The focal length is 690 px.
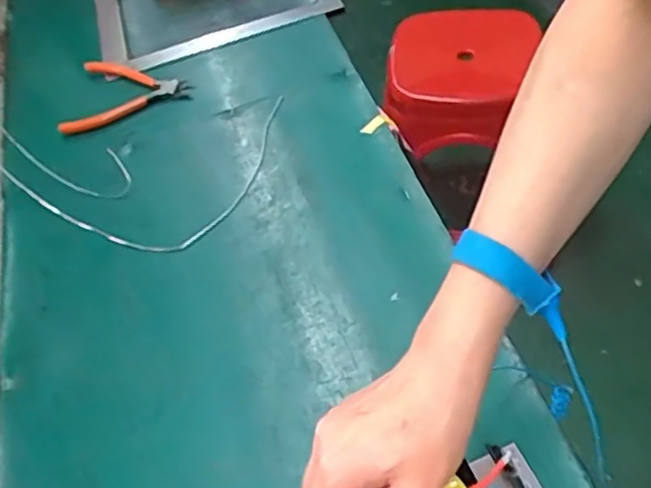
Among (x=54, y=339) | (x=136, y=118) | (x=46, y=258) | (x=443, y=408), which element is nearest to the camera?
(x=443, y=408)

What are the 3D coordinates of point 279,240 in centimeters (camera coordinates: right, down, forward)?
(-4.2, -0.4, 61.7)

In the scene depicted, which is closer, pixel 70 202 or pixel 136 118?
pixel 70 202

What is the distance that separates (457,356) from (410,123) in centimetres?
92.7

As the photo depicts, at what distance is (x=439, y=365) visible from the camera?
354mm

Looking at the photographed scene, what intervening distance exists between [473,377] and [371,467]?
0.069m

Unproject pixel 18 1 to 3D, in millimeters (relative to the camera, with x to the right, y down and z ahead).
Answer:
(-452, -357, 1009)

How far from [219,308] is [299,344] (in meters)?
0.077

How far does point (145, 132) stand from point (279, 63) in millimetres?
174

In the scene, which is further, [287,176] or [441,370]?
[287,176]

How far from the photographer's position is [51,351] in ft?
1.852

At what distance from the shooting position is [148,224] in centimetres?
64.3

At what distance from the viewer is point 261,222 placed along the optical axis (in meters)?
0.634

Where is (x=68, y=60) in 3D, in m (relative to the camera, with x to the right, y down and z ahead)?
(-0.402, -0.287, 1.071)

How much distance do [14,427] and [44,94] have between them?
0.757 metres

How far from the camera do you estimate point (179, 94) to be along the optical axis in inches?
30.74

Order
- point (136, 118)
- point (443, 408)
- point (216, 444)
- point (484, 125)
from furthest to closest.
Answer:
point (484, 125)
point (136, 118)
point (216, 444)
point (443, 408)

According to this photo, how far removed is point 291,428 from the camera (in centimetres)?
49.6

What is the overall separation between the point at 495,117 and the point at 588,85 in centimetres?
92.2

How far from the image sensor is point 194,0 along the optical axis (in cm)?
94.7

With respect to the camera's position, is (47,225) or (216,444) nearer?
(216,444)

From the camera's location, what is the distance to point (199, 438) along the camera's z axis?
0.497 m

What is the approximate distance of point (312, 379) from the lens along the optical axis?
1.698 feet
